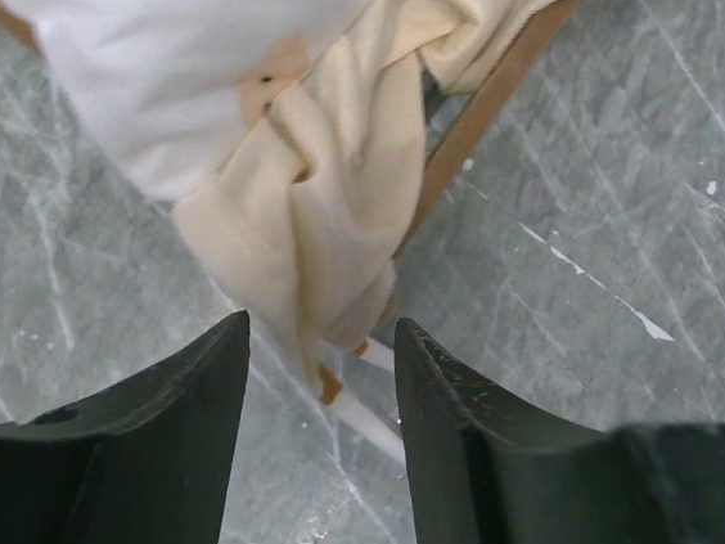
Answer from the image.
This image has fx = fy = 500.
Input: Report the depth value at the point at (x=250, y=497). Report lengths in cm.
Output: Approx. 25.9 cm
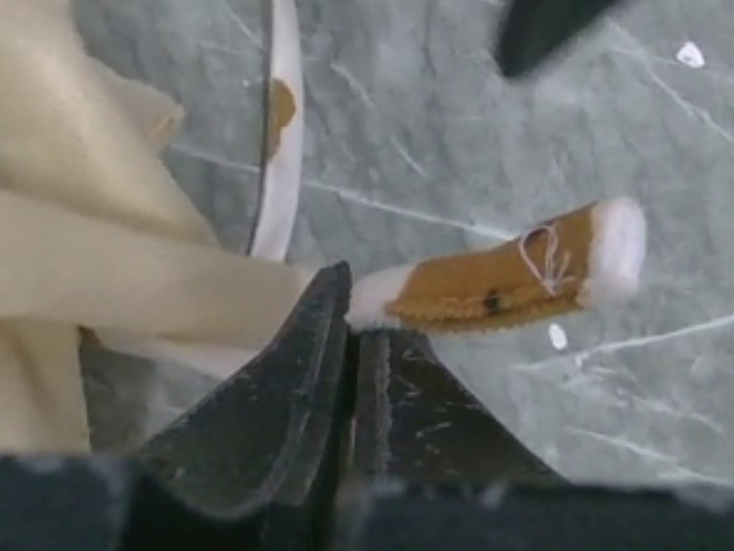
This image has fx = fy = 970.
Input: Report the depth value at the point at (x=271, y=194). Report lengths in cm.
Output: Approx. 29.4 cm
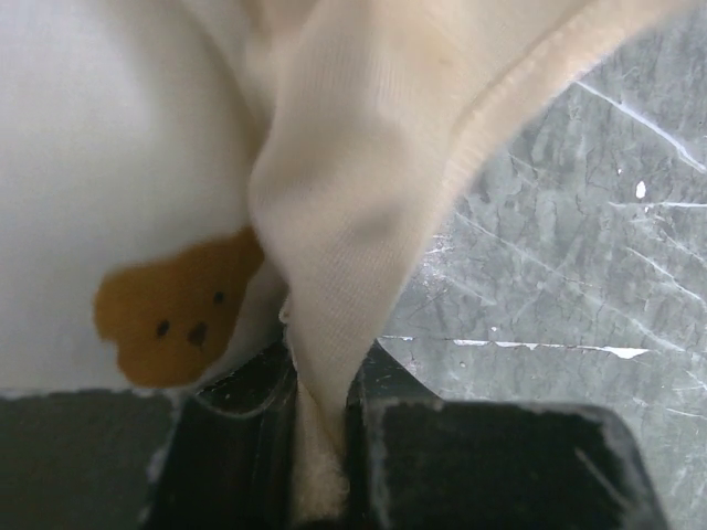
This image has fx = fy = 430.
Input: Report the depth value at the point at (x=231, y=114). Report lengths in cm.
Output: Approx. 17.0 cm
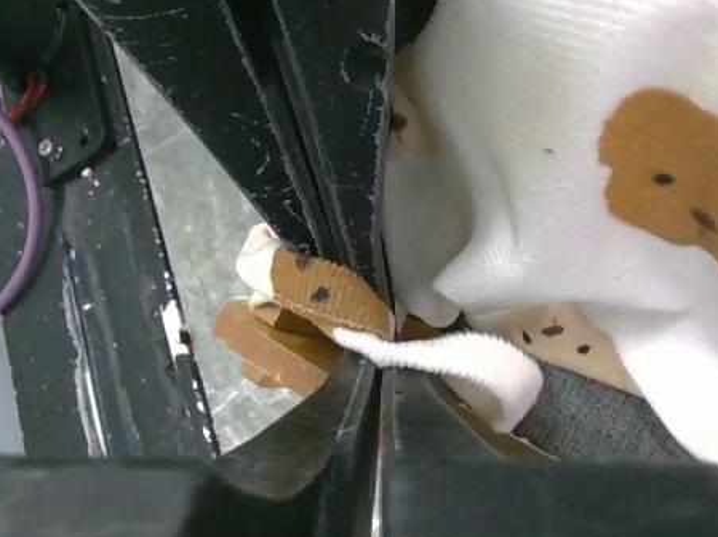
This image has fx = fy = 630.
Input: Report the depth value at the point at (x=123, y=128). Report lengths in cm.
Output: Approx. 37.5 cm
